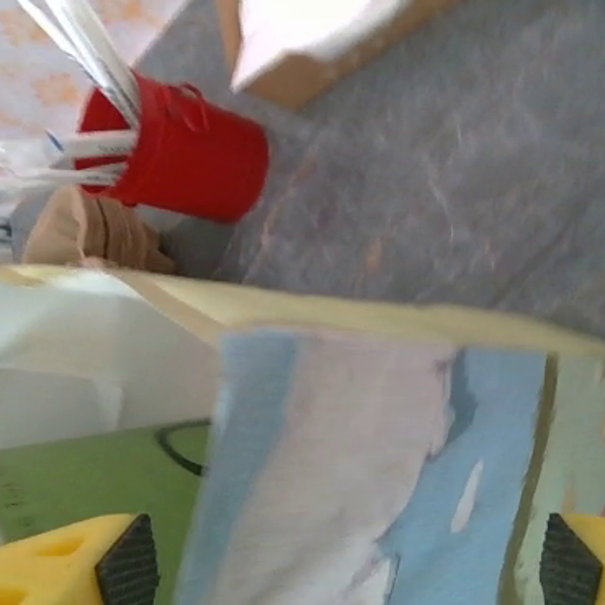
**Question:** If arms enter from the left and right edges of the photo and the nearer arm always does the grasp, should the right arm take the red cup at x=198, y=164?
(A) no
(B) yes
**Answer:** (A) no

**Question:** If the image were mirrored left to right before planning, on which side, left or right, would the red cup at x=198, y=164 appear?
(A) right
(B) left
**Answer:** (A) right

